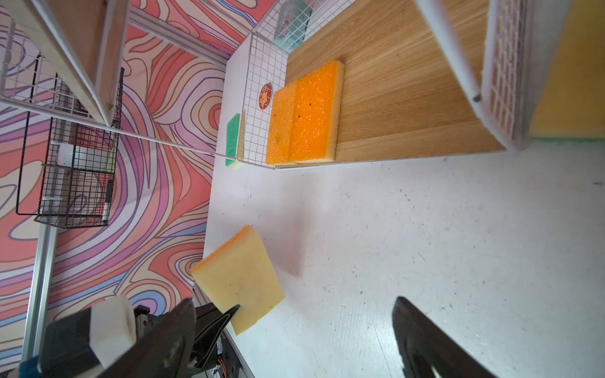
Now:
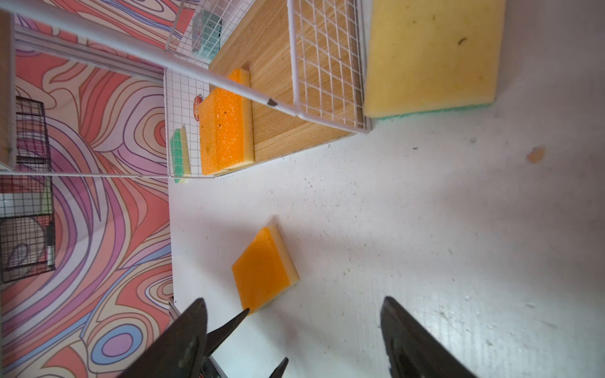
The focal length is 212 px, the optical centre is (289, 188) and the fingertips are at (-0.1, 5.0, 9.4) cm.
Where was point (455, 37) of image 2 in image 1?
out of view
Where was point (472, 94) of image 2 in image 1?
out of view
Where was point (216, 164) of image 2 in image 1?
[287, 156]
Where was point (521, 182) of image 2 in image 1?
out of view
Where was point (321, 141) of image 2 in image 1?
[442, 152]
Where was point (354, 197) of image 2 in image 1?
[476, 225]
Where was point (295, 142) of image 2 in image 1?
[399, 148]
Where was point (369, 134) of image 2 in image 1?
[519, 154]
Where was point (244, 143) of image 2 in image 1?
[329, 139]
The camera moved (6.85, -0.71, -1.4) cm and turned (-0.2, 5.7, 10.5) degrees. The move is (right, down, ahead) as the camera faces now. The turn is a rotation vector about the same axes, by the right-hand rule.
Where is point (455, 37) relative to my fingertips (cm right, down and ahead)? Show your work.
Same point in image 1: out of view, so can't triangulate
Depth ≈ 11.3 cm
Right of the camera ≈ 8.9 cm
Down from the camera ≈ -7.5 cm
From the fingertips = (right, down, depth) − fingertips = (8.9, -7.5, 11.3) − (-0.1, 5.0, 9.4) = (9.0, -12.5, 1.9) cm
Would the fingertips close on that exact spot? no
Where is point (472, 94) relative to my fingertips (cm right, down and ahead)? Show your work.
Same point in image 1: out of view, so can't triangulate
Depth ≈ 11.0 cm
Right of the camera ≈ 9.5 cm
Down from the camera ≈ -4.6 cm
From the fingertips = (right, down, depth) − fingertips = (9.5, -4.6, 11.0) − (-0.1, 5.0, 9.4) = (9.6, -9.6, 1.6) cm
Would the fingertips close on that exact spot? no
